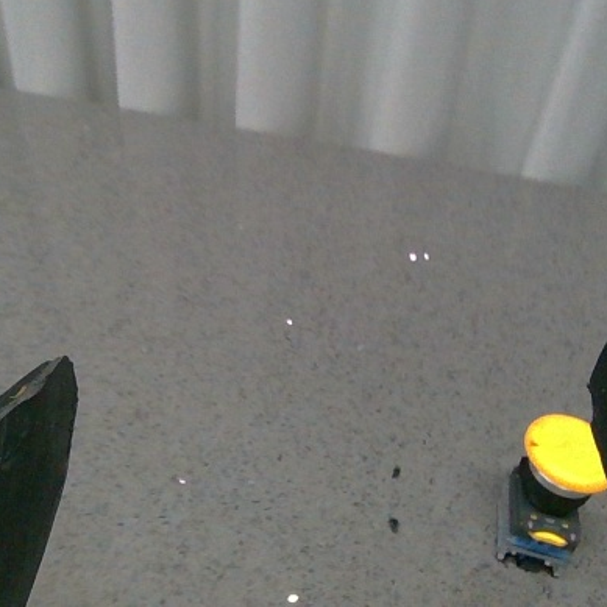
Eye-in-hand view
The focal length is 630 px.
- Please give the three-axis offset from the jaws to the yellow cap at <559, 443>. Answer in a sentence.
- The yellow cap at <559, 443> is 11.8cm to the right, 14.1cm down and 11.1cm forward.
